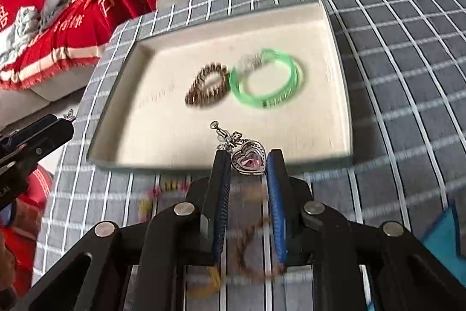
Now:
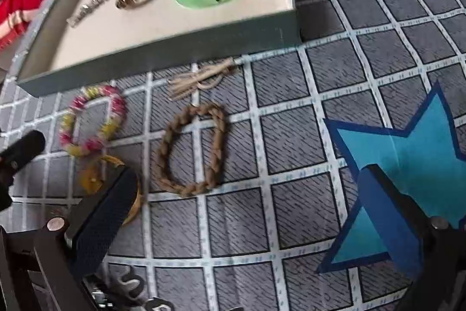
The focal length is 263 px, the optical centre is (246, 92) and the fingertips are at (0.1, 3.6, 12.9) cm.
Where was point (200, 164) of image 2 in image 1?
[269, 261]
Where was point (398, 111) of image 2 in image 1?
[418, 227]
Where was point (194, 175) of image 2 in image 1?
[263, 269]
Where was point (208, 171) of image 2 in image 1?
[275, 268]
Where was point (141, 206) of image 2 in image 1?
[219, 286]
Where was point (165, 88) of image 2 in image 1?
[239, 197]
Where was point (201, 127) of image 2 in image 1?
[270, 233]
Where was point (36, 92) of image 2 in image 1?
[106, 169]
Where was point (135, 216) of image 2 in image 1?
[214, 292]
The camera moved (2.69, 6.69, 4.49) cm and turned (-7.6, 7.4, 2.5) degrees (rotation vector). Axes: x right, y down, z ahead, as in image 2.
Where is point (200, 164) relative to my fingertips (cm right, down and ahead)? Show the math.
In image 1: (269, 261)
Lens distortion: too large to triangulate
Depth by eye ≈ 15.4 cm
Right of the camera ≈ -2.8 cm
Down from the camera ≈ 4.4 cm
From the fingertips = (right, down, depth) − fingertips = (-2.8, 4.4, 15.4) − (0.1, 3.6, 12.9) = (-2.9, 0.8, 2.5) cm
Between the fingers? no
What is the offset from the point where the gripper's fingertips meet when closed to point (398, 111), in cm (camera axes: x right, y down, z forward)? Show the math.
In image 1: (418, 227)
Lens distortion: too large to triangulate
Depth by eye ≈ 14.2 cm
Right of the camera ≈ 9.3 cm
Down from the camera ≈ 1.2 cm
From the fingertips = (right, down, depth) − fingertips = (9.3, 1.2, 14.2) − (0.1, 3.6, 12.9) = (9.2, -2.4, 1.3) cm
Between the fingers? no
